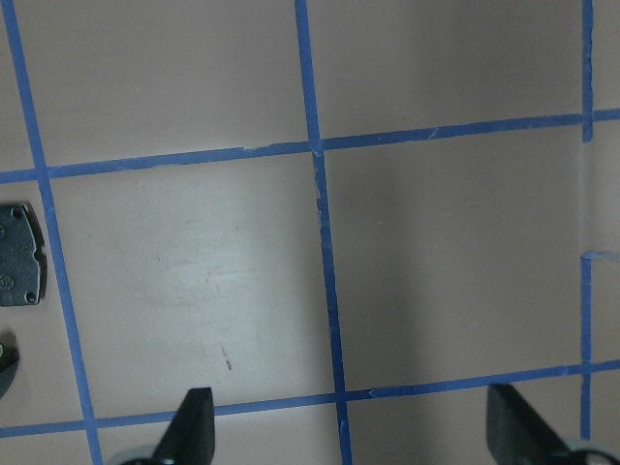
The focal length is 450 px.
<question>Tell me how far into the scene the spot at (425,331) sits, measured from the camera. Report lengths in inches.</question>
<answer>The depth is 16.8 in.</answer>
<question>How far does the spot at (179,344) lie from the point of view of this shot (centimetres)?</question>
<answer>42.1 cm from the camera.</answer>
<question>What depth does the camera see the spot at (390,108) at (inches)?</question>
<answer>Close to 15.4 in.</answer>
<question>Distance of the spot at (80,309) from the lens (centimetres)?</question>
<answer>I'd say 41.2 cm.</answer>
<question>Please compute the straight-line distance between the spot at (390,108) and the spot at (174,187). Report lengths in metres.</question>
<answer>Roughly 0.202 m.</answer>
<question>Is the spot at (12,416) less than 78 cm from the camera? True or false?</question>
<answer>true</answer>
